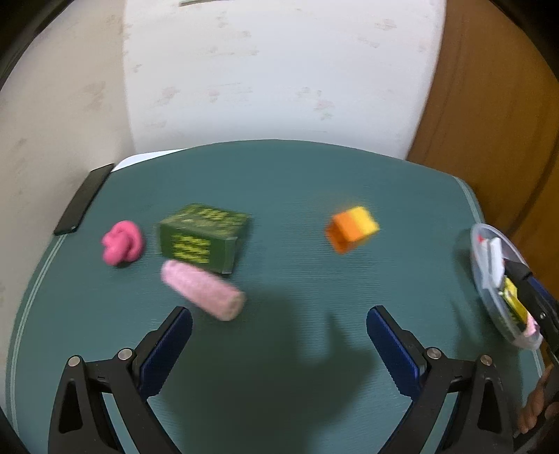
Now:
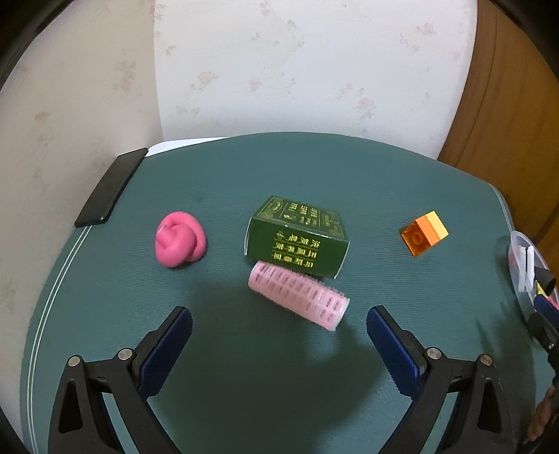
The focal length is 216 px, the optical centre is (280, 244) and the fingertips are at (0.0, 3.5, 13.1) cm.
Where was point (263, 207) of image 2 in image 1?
[174, 214]
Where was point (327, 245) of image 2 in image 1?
[216, 243]
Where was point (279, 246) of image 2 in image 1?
[178, 246]
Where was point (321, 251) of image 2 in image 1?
[213, 249]
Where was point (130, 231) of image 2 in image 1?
[92, 238]
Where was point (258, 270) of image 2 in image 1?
[168, 267]
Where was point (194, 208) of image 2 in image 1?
[141, 217]
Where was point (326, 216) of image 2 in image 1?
[230, 218]
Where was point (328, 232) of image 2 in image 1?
[219, 231]
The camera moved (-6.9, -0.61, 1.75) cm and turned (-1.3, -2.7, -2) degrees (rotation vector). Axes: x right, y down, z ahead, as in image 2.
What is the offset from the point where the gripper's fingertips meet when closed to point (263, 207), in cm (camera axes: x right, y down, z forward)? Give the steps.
Same point in image 1: (174, 214)
Lens distortion: too large to triangulate
Depth by eye ≈ 15.8 cm
Right of the camera = (x - centre x) × depth / focal length = (263 - 280) × 15.8 / 216 = -1.2 cm
Down from the camera = (y - centre y) × depth / focal length = (207 - 244) × 15.8 / 216 = -2.7 cm
From the fingertips = (right, down, depth) - fingertips = (-1.2, -2.7, 15.8) - (0.0, 3.5, 13.1) = (-1.2, -6.2, 2.7) cm
If I closed now, would that point be between the fingertips? no
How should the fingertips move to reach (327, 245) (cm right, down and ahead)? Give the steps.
Same point in image 1: (216, 243)
Lens distortion: small
Without the rotation = (216, 243) rotated by (1.3, 2.7, 2) degrees = (227, 236)
Shift in x = 227 - 327 = -100 px
Pixels from centre = 227 - 280 = -53 px
Depth = (focal length × move right - pixels from centre × move ahead) / shift = (216 × (-6.9) - (-53) × 1.75) / (-100) = (-1490.4 - (-92.75)) / (-100) = -1397.65 / (-100) = 14.0 cm
Right of the camera = (x - centre x) × depth / focal length = (327 - 280) × 14.0 / 216 = 3.0 cm
Down from the camera = (y - centre y) × depth / focal length = (245 - 244) × 14.0 / 216 = 0.1 cm
From the fingertips = (right, down, depth) - fingertips = (3.0, 0.1, 14.0) - (0.0, 3.5, 13.1) = (3.0, -3.4, 0.9) cm
If I closed now, would that point be between the fingertips? no
